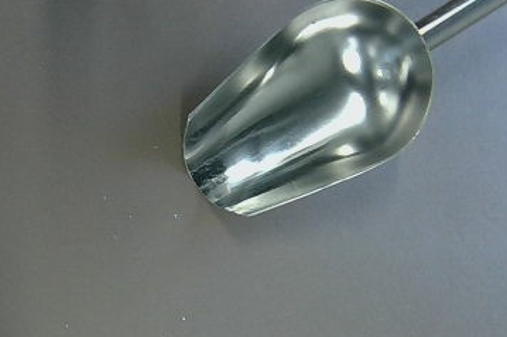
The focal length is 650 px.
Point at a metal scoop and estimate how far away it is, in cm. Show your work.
Location: (332, 95)
Edges: (324, 1), (423, 120)
Span in pixels = √((423 − 324)² + (120 − 1)²) = 155 px
True span ≈ 8.7 cm
Distance from the camera = focal length × true span ÷ span in pixels = 650 × 8.7 ÷ 155 = 36.5 cm
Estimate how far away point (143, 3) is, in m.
0.387
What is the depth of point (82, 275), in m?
0.386
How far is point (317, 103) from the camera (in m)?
0.373
